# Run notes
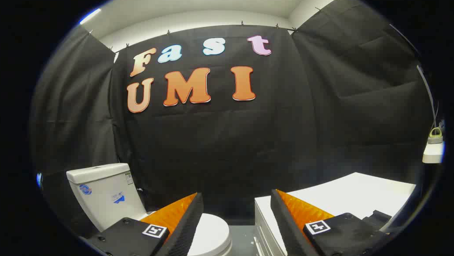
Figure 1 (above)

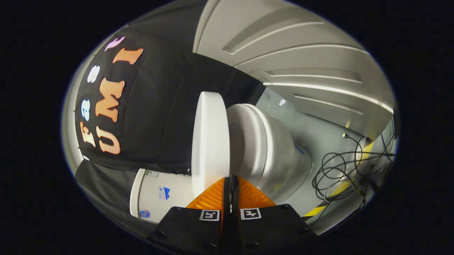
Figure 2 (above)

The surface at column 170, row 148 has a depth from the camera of 117.7cm.
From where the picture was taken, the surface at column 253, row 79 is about 109.9cm away.
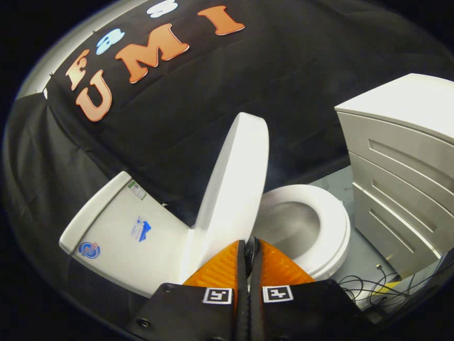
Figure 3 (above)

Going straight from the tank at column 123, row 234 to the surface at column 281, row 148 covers 97.7cm.
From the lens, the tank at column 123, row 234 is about 37.1cm away.
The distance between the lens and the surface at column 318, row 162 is 103.6cm.
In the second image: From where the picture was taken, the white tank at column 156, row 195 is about 35.2cm away.
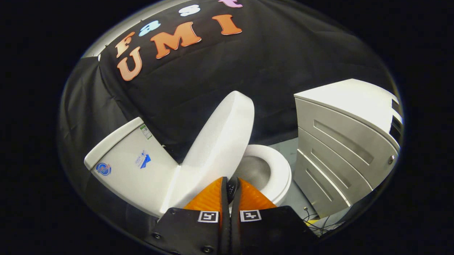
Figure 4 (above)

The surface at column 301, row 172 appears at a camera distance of 46.2cm.
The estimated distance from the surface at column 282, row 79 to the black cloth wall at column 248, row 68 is 32.2cm.
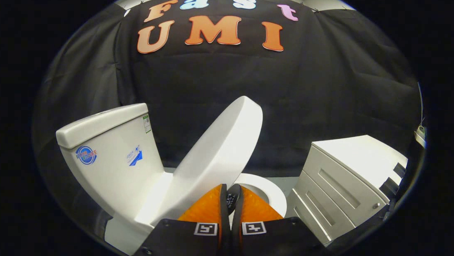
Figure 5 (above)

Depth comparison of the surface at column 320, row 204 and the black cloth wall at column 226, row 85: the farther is the black cloth wall at column 226, row 85.
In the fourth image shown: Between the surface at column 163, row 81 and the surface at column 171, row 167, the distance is 87.7cm.
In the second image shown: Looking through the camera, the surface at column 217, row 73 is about 94.2cm away.
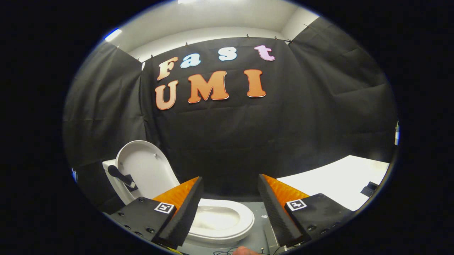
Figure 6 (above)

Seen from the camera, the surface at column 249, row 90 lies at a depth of 111.6cm.
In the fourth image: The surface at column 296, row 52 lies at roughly 72.1cm from the camera.
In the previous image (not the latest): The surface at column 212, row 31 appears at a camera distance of 81.5cm.
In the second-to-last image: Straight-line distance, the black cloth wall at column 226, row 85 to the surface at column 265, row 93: 32.3cm.
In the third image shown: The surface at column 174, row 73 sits 80.6cm from the camera.
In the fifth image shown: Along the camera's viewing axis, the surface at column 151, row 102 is 105.4cm out.
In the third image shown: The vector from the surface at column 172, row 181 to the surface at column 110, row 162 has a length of 62.4cm.
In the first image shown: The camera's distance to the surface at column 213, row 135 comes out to 118.0cm.
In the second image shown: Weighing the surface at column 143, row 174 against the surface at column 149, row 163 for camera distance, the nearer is the surface at column 143, row 174.
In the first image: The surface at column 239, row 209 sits 115.0cm from the camera.
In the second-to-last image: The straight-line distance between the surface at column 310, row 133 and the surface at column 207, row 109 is 103.5cm.
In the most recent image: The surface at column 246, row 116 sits 112.5cm from the camera.
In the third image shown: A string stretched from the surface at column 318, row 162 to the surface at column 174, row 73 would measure 115.3cm.
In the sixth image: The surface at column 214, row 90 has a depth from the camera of 115.0cm.
